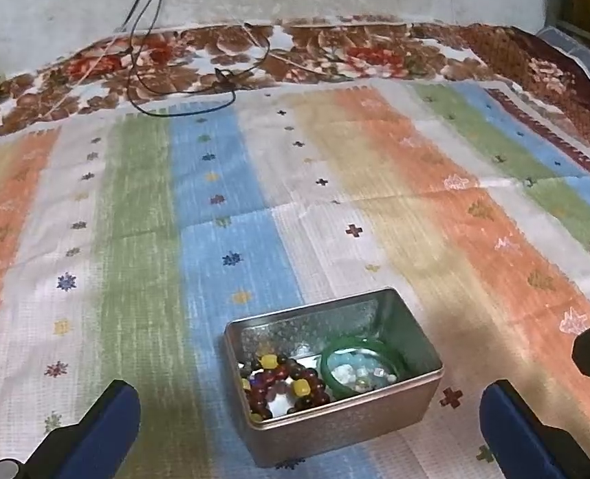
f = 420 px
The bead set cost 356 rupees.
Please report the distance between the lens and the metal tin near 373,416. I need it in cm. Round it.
27

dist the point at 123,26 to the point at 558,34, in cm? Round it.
131

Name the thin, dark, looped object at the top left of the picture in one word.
cable

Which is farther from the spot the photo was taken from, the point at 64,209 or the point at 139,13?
point at 139,13

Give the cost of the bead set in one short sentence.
The bead set cost 356 rupees.

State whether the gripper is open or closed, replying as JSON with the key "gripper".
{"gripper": "open"}

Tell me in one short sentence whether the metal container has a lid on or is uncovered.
The metal container is uncovered.

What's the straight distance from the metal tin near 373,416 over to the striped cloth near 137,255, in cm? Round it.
31

